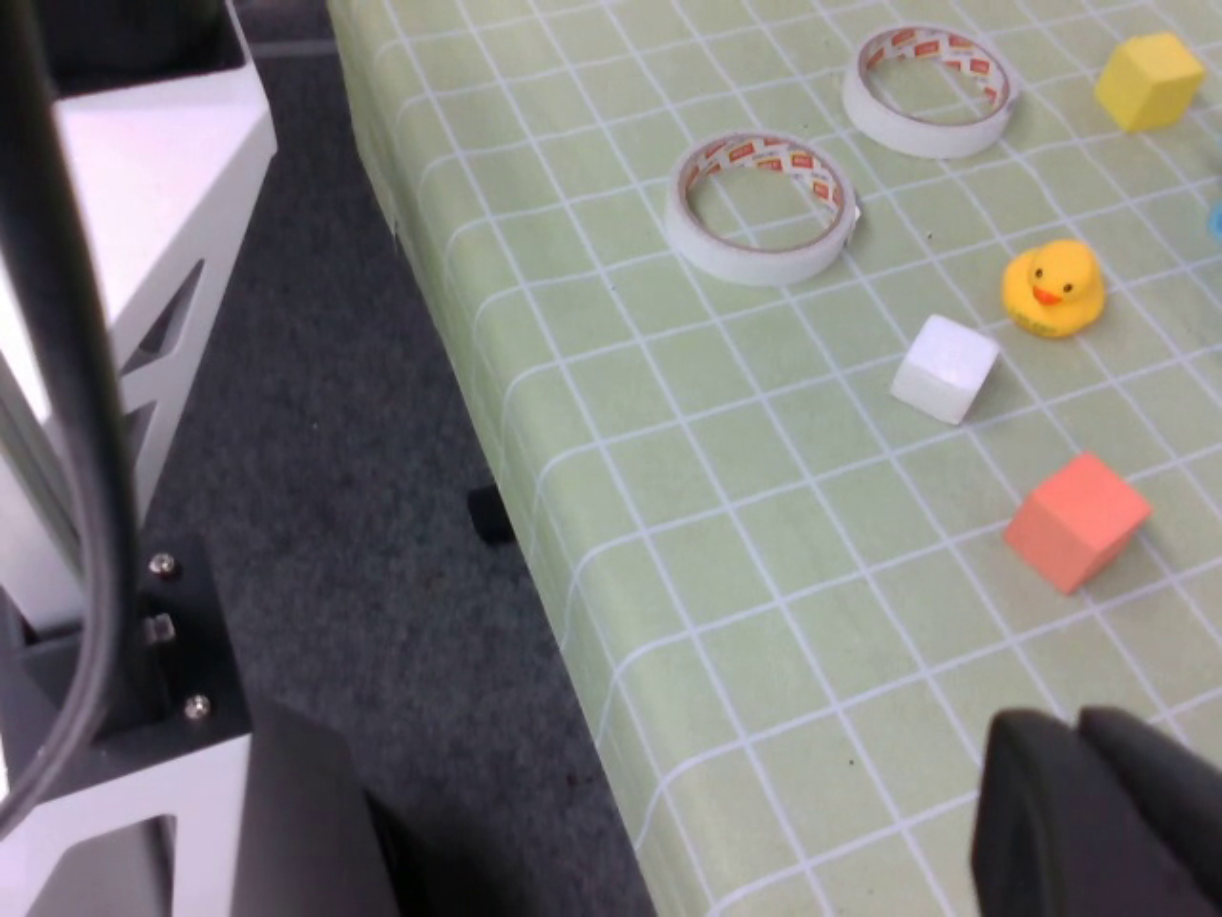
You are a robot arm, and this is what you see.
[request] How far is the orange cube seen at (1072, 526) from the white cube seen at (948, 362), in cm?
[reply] 9.3 cm.
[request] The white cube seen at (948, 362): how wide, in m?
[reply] 0.034 m.
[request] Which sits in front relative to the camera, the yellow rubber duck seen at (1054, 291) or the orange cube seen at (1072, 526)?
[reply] The orange cube.
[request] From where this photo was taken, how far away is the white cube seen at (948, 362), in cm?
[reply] 51.2 cm.
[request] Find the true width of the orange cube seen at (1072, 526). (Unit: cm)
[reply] 4.9 cm.
